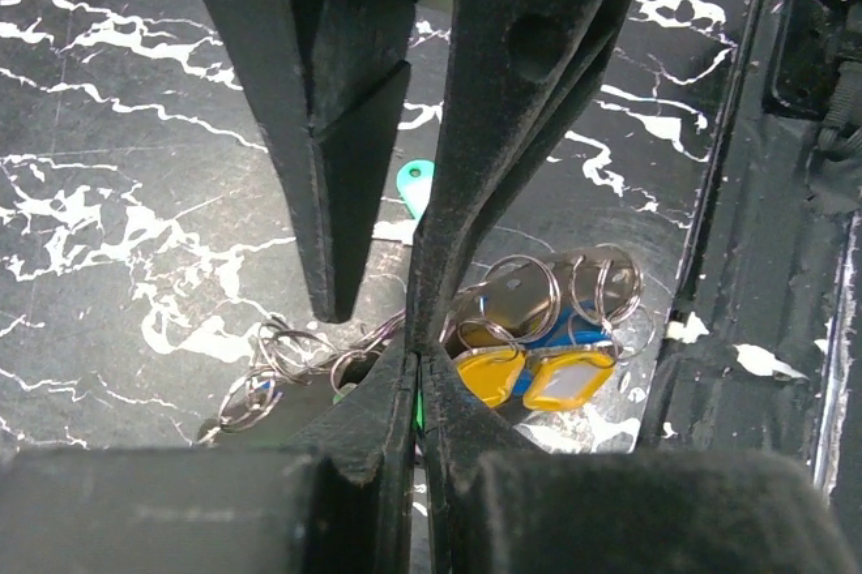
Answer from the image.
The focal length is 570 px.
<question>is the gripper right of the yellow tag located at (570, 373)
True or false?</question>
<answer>False.</answer>
